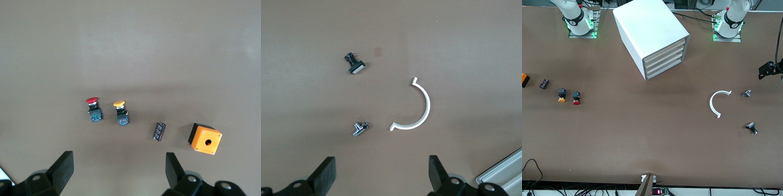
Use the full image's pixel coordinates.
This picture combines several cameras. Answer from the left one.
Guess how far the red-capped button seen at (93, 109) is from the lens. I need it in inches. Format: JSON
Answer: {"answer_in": 20.8}
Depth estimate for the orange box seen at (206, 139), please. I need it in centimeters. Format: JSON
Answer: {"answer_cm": 51.2}
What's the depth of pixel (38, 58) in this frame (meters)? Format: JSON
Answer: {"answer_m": 0.514}
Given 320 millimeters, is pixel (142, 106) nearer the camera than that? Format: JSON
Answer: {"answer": false}
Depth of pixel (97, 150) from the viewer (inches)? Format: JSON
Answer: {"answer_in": 23.1}
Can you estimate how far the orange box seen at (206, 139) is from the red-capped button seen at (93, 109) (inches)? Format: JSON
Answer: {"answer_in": 15.1}
